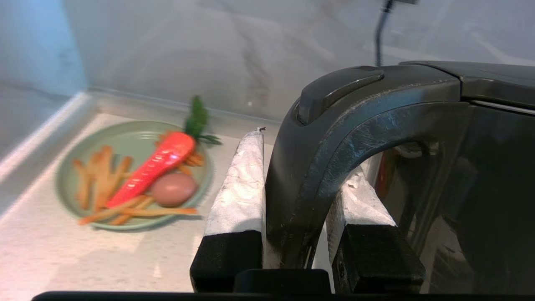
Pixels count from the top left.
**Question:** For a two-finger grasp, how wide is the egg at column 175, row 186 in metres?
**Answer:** 0.05 m.

